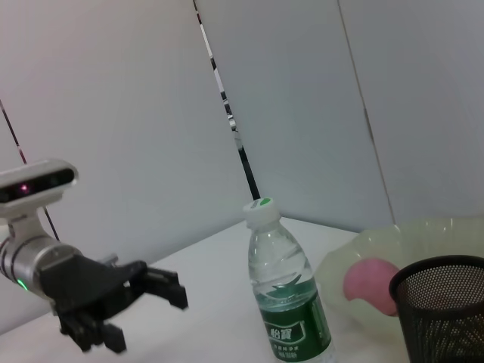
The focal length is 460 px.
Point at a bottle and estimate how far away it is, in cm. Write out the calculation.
Position in the image: (283, 303)
Opposite edges: (253, 293), (313, 276)
Span in pixels = √((313 − 253)² + (293 − 276)²) = 62 px
Actual span ≈ 5.8 cm
Distance from the camera = focal length × actual span ÷ span in pixels = 460 × 5.8 ÷ 62 = 43.0 cm
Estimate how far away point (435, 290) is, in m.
0.385
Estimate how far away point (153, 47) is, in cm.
90.6
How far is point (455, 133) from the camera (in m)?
0.532
